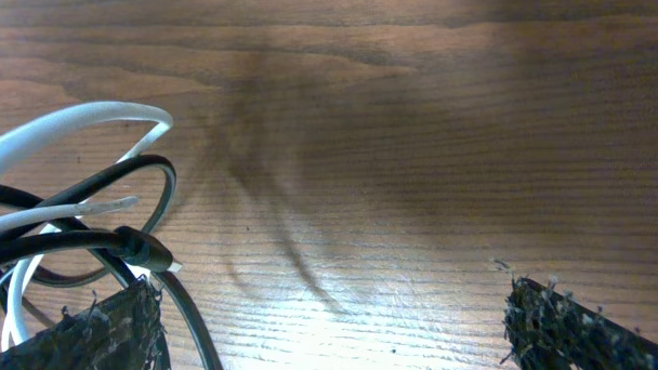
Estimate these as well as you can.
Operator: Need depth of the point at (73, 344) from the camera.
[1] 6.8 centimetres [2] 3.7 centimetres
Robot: 1
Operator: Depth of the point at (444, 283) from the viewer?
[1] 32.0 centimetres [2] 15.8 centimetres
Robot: 2
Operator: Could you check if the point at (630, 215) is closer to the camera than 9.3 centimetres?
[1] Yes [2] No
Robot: 2
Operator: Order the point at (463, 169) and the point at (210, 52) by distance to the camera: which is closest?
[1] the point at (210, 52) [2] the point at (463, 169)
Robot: 2
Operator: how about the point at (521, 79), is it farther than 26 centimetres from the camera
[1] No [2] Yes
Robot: 1
